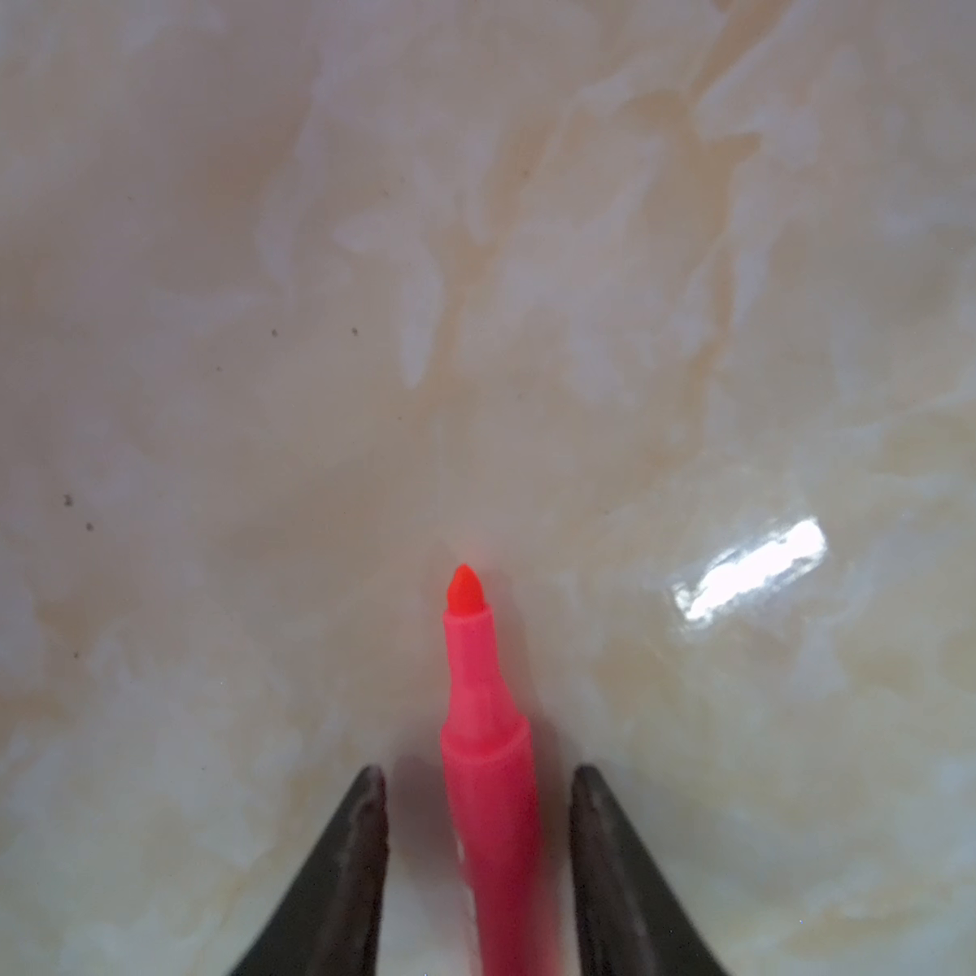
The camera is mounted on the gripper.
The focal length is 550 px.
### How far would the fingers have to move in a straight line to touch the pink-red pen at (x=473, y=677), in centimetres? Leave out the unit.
2.2

